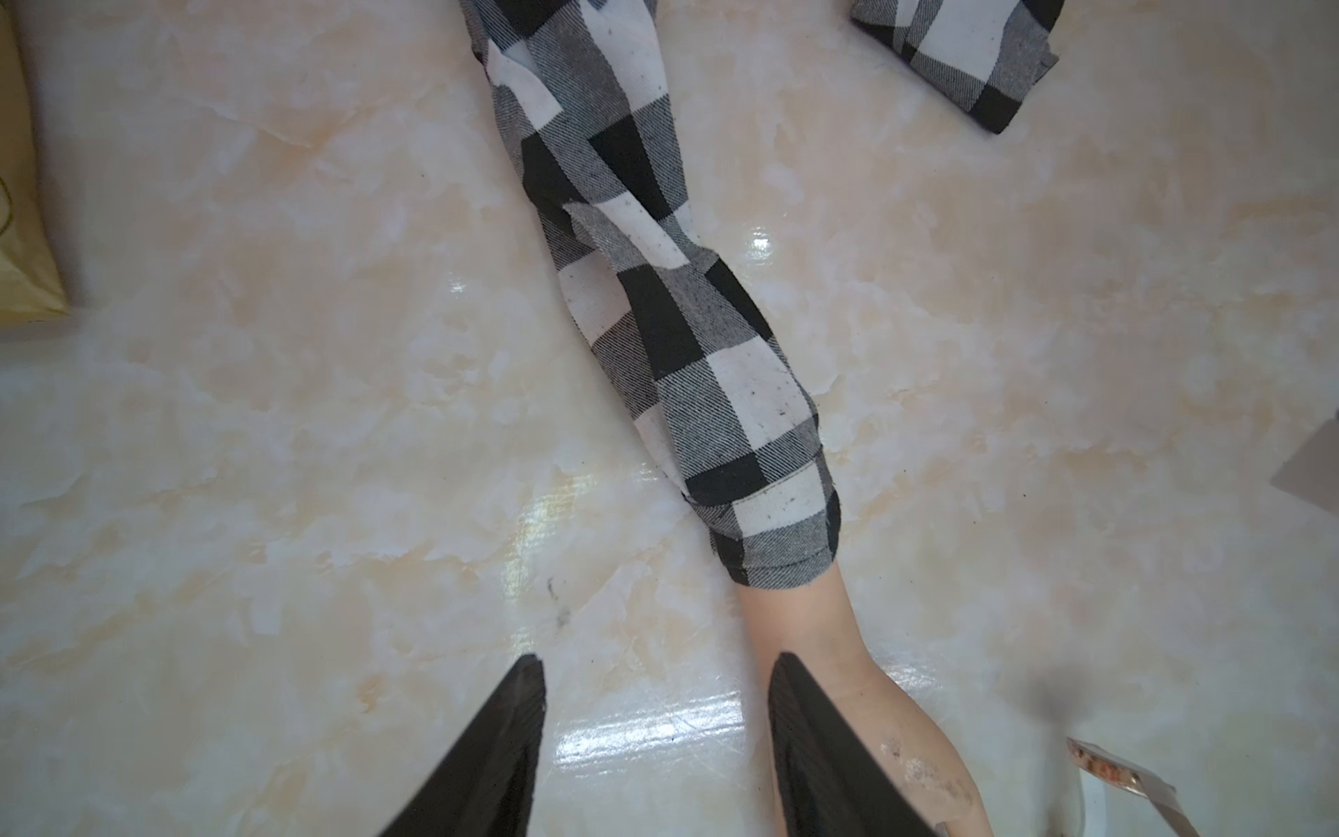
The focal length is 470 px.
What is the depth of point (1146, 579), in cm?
24.3
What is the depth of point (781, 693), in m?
0.089
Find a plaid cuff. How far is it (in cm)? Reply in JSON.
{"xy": [671, 323], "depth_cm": 16.7}
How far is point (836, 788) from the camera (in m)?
0.063
